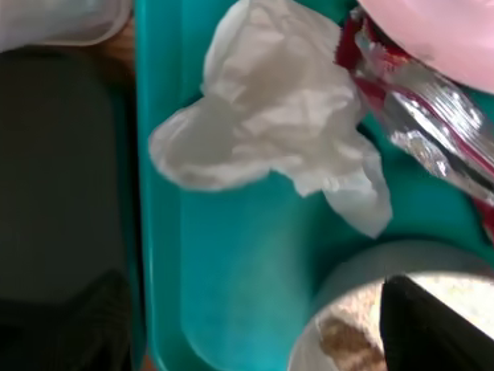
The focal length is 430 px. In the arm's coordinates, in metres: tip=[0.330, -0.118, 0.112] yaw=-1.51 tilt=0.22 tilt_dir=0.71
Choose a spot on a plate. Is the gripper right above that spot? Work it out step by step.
Plate: pixel (415, 15)
Where the gripper would land: (280, 181)
Offset right in the picture ≈ 0.048 m
Offset up in the picture ≈ 0.060 m
Picture right, in the arm's axes = (cos(yaw), sin(yaw)) = (cos(-1.51), sin(-1.51)) = (0.061, -0.998)
Picture up, in the arm's axes = (-sin(yaw), cos(yaw)) = (0.998, 0.061)
Move = offset right × picture right + offset up × picture up = 0.048 × (0.061, -0.998) + 0.060 × (0.998, 0.061) = (0.063, -0.044) m
Goal = tip + move = (0.330, -0.118) + (0.063, -0.044) = (0.393, -0.162) m
Distance to move = √(0.063² + (-0.044)²) = 0.077 m
Lined up (within 0.02 m)? 0.077 ≥ 0.02, so no
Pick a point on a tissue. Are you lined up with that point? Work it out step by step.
Tissue: pixel (270, 119)
Where the gripper would land: (280, 181)
Offset right in the picture ≈ -0.004 m
Offset up in the picture ≈ 0.024 m
Picture right, in the arm's axes = (cos(yaw), sin(yaw)) = (cos(-1.51), sin(-1.51)) = (0.061, -0.998)
Picture up, in the arm's axes = (-sin(yaw), cos(yaw)) = (0.998, 0.061)
Move = offset right × picture right + offset up × picture up = -0.004 × (0.061, -0.998) + 0.024 × (0.998, 0.061) = (0.024, 0.005) m
Goal = tip + move = (0.330, -0.118) + (0.024, 0.005) = (0.354, -0.113) m
Distance to move = √(0.024² + 0.005²) = 0.025 m
Lined up (within 0.02 m)? 0.025 ≥ 0.02, so no
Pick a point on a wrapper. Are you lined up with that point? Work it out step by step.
Wrapper: pixel (469, 160)
Where the gripper would land: (280, 181)
Offset right in the picture ≈ 0.062 m
Offset up in the picture ≈ 0.015 m
Picture right, in the arm's axes = (cos(yaw), sin(yaw)) = (cos(-1.51), sin(-1.51)) = (0.061, -0.998)
Picture up, in the arm's axes = (-sin(yaw), cos(yaw)) = (0.998, 0.061)
Move = offset right × picture right + offset up × picture up = 0.062 × (0.061, -0.998) + 0.015 × (0.998, 0.061) = (0.019, -0.061) m
Goal = tip + move = (0.330, -0.118) + (0.019, -0.061) = (0.349, -0.179) m
Distance to move = √(0.019² + (-0.061)²) = 0.064 m
Lined up (within 0.02 m)? 0.064 ≥ 0.02, so no
